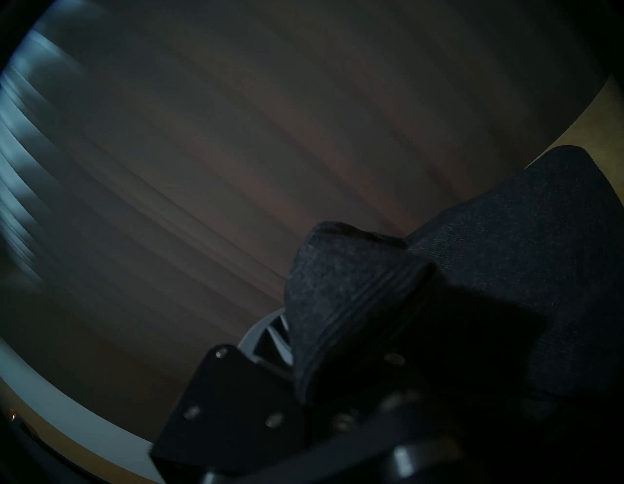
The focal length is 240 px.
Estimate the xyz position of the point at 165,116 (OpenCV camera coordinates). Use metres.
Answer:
(-0.464, -0.402, 0.700)

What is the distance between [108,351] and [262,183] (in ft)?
6.507

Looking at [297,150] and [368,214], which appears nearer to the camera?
[297,150]

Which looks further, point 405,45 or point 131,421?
point 131,421

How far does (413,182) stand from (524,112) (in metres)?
0.391

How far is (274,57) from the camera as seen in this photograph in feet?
1.891

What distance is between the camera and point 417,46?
0.511m

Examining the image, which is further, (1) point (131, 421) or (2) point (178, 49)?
(1) point (131, 421)

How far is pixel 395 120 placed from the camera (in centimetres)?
63.1

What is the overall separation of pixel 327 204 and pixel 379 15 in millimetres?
547

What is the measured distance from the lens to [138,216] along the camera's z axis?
0.927 metres

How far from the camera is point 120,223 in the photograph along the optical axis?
37.79 inches

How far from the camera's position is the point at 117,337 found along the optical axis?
1.532 metres

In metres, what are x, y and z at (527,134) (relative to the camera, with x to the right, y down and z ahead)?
(0.655, -0.318, 0.580)

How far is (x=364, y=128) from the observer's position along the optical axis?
2.151ft

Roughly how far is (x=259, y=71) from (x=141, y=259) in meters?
0.984

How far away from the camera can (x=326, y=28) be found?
517 millimetres
